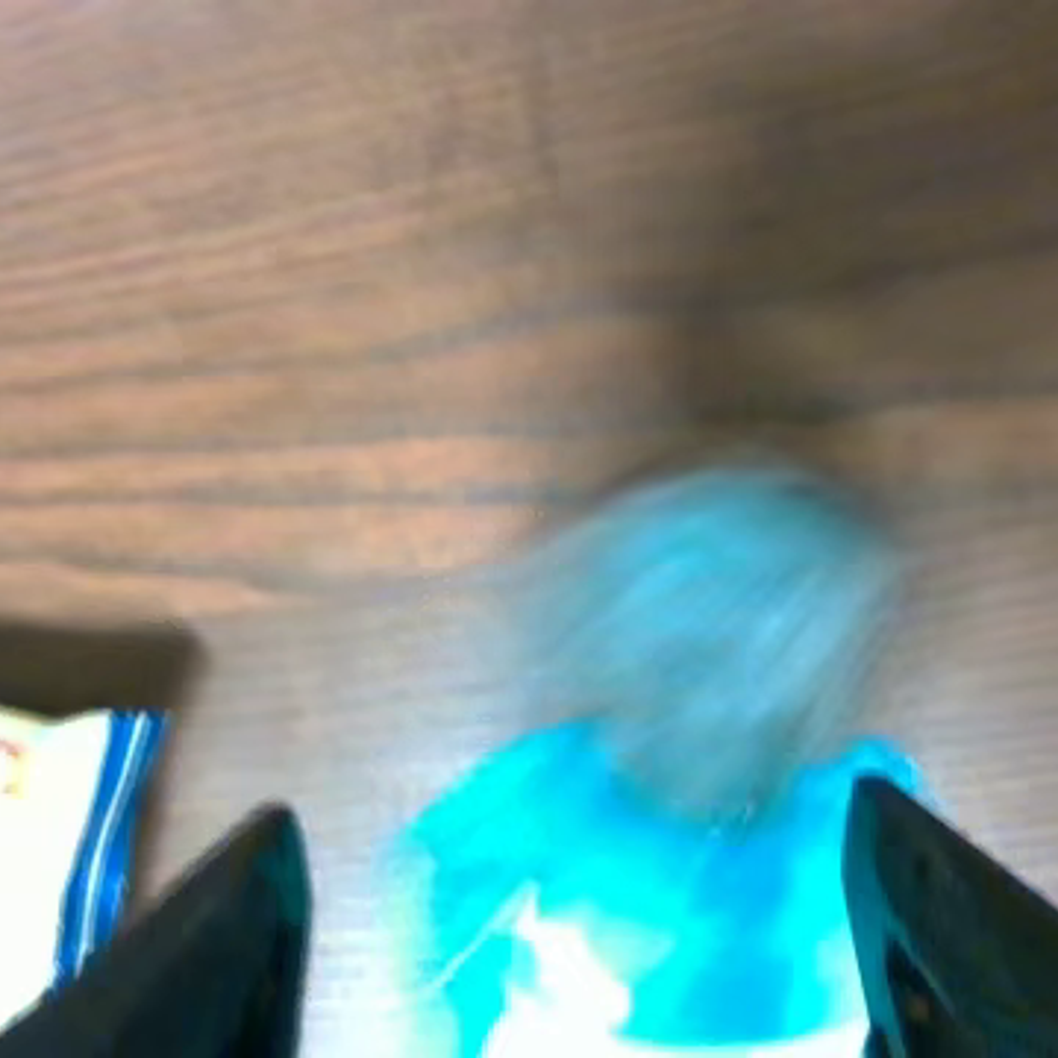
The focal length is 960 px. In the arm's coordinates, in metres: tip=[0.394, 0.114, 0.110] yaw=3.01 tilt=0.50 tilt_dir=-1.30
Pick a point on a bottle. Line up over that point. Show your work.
Bottle: pixel (677, 747)
Where the gripper would land: (662, 702)
Error right in the image ~ 0.003 m
Error up in the image ~ -0.010 m
Image right, in the arm's axes = (cos(yaw), sin(yaw)) = (cos(3.01), sin(3.01)) = (-0.991, 0.131)
Image up, in the arm's axes = (-sin(yaw), cos(yaw)) = (-0.131, -0.991)
Move = error right * image right + error up * image up = 0.003 * (-0.991, 0.131) + (-0.010) * (-0.131, -0.991) = (-0.002, 0.010) m
Target = tip + move = (0.394, 0.114) + (-0.002, 0.010) = (0.392, 0.124) m
Length of the move = sqrt((-0.002)**2 + 0.010**2) = 0.010 m
Lined up already (within 0.02 m)? 0.010 < 0.02, so yes
